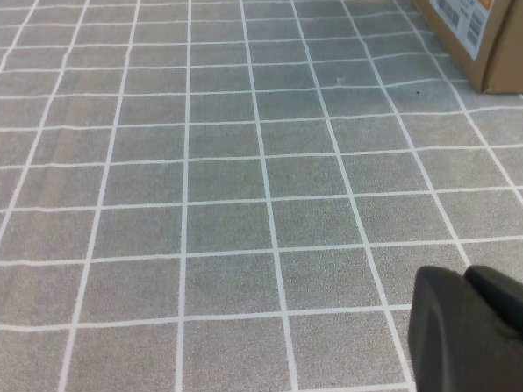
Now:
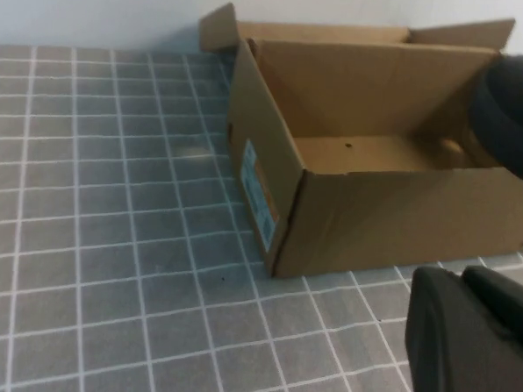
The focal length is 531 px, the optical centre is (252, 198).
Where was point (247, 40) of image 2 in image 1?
out of view
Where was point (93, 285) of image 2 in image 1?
[269, 92]
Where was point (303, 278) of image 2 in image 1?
[521, 96]
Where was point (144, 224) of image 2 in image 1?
[318, 48]
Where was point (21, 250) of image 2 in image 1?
[191, 63]
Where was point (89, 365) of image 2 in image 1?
[271, 151]
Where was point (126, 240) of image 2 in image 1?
[300, 60]
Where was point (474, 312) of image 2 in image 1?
on the gripper
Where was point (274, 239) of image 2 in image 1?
[487, 31]
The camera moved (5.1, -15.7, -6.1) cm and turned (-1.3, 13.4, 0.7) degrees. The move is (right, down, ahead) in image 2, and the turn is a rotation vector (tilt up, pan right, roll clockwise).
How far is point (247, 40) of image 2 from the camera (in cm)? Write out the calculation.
In image 1: out of view, so can't triangulate
Estimated depth ≈ 53.3 cm
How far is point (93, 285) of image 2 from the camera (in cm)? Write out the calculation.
In image 1: (269, 92)
Lens distortion: small
With the camera's turn undone = (269, 92) rotated by (1.3, -13.4, -0.7) degrees = (142, 78)
Disparity in y = 78 - 285 = -207 px
Pixels from centre = 78 - 198 = -120 px
Depth = (focal length × move down - pixels from centre × move ahead) / disparity = (531 × (-15.7) - (-120) × (-6.1)) / (-207) = (-8336.7 - 732) / (-207) = -9068.7 / (-207) = 43.8 cm
